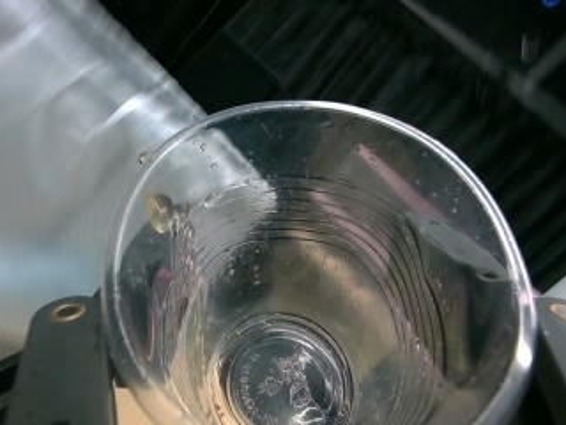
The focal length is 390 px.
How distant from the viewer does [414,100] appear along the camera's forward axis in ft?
6.901

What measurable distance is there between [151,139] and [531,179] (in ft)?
7.234

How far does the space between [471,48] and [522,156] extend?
0.613m

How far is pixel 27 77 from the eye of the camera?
0.279m

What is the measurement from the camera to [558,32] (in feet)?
6.567

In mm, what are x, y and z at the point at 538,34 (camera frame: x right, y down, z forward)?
(1278, -893, 2013)

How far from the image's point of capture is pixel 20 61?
0.897 ft

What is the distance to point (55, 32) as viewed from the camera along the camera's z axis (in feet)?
0.925

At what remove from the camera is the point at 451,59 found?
6.751 feet

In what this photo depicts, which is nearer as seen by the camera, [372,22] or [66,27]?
[66,27]

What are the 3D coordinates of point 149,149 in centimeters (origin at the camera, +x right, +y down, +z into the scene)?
(-11.7, -5.5, 32.8)

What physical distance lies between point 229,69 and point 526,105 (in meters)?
1.516

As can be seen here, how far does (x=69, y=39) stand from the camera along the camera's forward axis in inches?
11.46

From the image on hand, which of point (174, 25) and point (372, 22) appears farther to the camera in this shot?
point (372, 22)

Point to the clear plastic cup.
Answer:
(315, 273)

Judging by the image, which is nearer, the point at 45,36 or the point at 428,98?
the point at 45,36

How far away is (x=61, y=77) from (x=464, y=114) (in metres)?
2.128

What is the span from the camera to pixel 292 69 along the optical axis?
2.239 m
